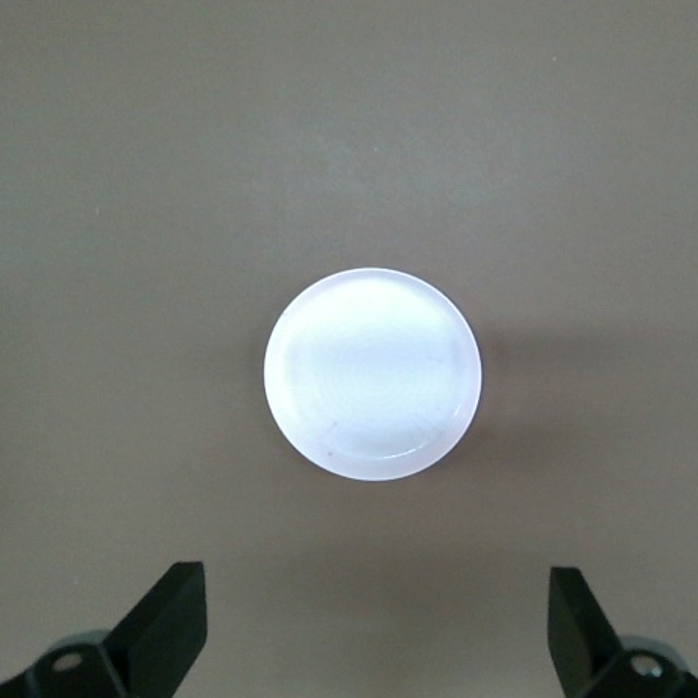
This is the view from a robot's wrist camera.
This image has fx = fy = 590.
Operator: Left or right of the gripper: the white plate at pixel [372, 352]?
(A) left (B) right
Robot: A
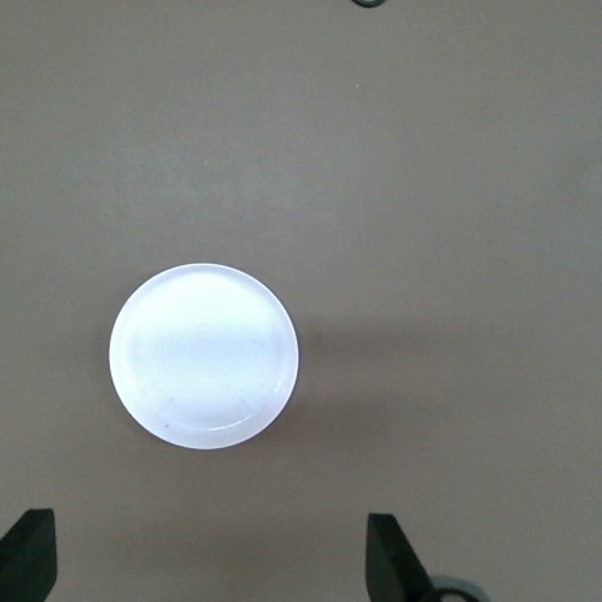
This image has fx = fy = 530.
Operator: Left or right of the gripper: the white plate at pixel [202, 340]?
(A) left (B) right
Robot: A
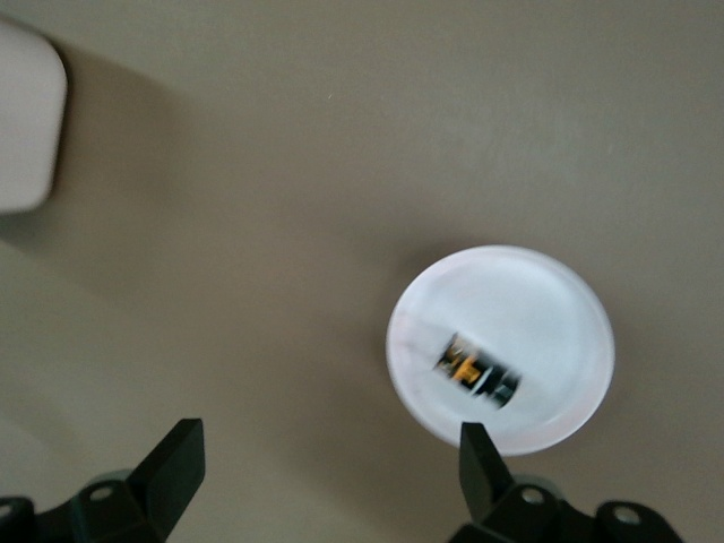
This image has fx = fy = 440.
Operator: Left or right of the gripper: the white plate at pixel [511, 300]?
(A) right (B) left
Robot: A
